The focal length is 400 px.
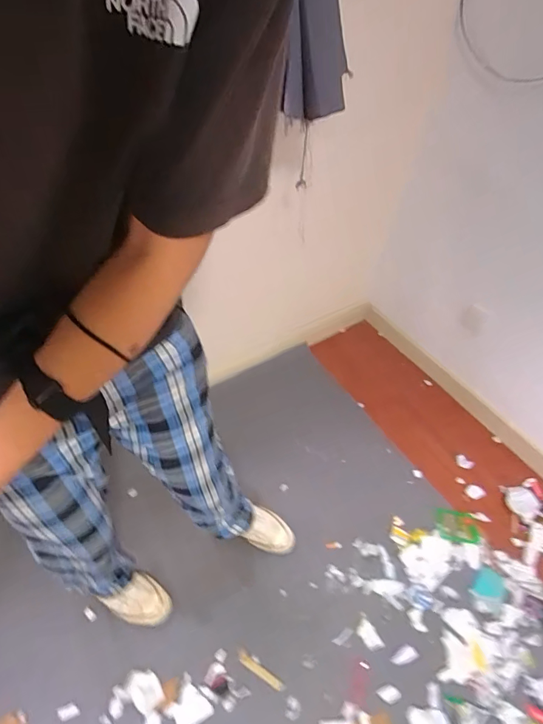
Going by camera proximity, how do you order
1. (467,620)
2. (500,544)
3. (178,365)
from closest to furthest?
(178,365) → (467,620) → (500,544)

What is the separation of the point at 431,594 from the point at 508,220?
1363 millimetres

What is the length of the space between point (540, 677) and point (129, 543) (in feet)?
3.78

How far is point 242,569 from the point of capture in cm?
116.4

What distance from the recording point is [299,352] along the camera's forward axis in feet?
5.48

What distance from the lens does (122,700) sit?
0.95m

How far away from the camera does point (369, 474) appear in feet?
4.40

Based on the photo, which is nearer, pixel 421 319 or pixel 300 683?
pixel 300 683

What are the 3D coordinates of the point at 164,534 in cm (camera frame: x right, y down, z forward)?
(-32.4, 52.2, 121.7)

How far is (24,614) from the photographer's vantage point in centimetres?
104.9

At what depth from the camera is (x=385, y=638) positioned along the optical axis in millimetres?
1062

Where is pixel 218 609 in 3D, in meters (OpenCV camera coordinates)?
(-0.145, 0.674, 1.098)

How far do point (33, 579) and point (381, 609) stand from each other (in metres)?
0.95

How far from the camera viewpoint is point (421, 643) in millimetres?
1066

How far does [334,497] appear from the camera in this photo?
1.29m

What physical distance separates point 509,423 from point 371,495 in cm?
58.7

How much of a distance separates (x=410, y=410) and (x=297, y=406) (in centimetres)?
42.9

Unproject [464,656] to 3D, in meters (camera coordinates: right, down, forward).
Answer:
(0.506, 0.770, 1.055)

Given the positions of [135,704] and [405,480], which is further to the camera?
[405,480]

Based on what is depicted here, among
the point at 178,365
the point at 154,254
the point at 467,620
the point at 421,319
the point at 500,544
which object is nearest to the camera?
the point at 154,254

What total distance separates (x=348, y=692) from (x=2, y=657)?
2.807 ft

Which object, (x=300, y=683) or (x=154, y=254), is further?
(x=300, y=683)

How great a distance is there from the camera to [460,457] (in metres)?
1.40
